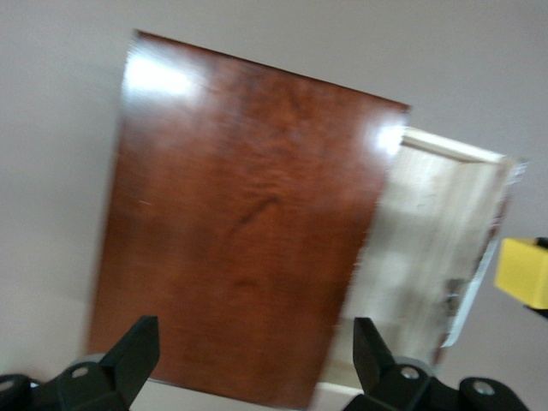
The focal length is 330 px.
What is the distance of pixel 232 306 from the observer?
0.341 meters

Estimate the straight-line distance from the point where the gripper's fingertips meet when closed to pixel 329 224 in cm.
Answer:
17.9

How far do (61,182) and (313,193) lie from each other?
1.434 ft

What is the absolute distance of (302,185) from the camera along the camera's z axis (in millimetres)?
317

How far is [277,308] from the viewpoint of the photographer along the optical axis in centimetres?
34.1

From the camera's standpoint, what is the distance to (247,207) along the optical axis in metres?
0.321

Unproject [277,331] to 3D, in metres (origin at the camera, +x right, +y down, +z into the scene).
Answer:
(0.001, 0.128, 0.347)

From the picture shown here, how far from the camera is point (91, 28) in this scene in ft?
1.600

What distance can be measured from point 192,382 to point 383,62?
50.1cm

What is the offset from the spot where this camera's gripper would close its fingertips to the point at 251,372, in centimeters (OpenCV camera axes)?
(-1.7, 11.4, 19.2)

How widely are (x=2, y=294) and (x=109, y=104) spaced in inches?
14.85

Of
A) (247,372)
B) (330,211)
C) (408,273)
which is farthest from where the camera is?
(408,273)

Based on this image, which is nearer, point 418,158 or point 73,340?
point 418,158

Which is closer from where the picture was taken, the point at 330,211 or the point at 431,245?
the point at 330,211

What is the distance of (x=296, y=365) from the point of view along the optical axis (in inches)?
13.97

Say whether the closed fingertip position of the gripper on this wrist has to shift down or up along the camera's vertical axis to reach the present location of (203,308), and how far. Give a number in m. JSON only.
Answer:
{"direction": "down", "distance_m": 0.040}

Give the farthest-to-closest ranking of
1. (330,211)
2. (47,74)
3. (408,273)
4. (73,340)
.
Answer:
(73,340)
(47,74)
(408,273)
(330,211)

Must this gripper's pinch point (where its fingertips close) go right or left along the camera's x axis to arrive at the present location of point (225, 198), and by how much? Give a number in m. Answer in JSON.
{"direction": "left", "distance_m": 0.039}

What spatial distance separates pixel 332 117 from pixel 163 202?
0.586 ft

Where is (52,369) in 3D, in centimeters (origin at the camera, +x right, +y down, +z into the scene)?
(-40.4, 28.9, 59.3)

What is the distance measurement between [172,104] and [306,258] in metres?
0.194

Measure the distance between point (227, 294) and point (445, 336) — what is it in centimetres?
26.1

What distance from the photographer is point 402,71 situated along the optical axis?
500 mm

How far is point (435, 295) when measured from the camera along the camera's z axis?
40.7cm

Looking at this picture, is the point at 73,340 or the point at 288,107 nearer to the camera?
the point at 288,107

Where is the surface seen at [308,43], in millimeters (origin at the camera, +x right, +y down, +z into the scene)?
(48, -247, 492)

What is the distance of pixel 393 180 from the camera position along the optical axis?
1.350 ft
